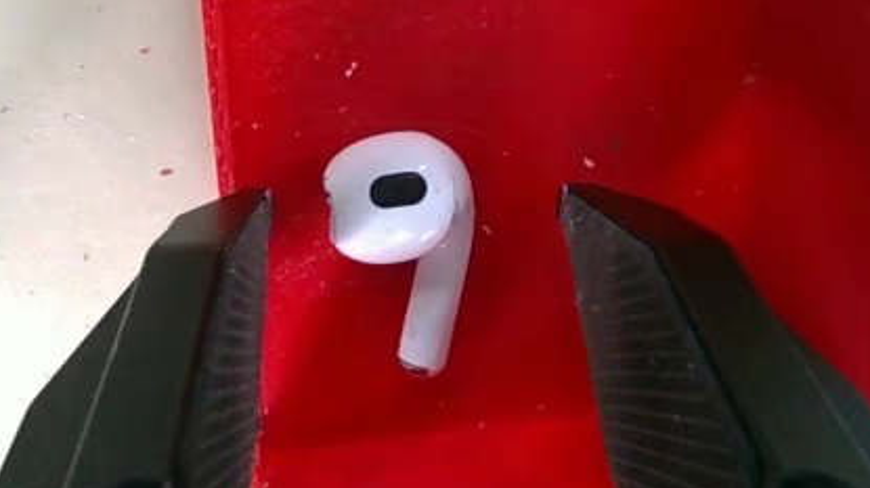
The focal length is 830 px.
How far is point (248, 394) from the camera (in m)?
0.079
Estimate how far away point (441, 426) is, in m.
0.113
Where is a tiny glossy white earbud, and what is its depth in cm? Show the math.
Location: (397, 187)
Edges: (392, 133), (420, 372)
Apparent size = √((420 - 392)² + (372 - 133)²) = 241 px
Real size ≈ 3.2 cm
Distance from the camera = focal length · real size / apparent size = 830 · 3.2 / 241 = 11.0 cm
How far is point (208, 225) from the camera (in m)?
0.082
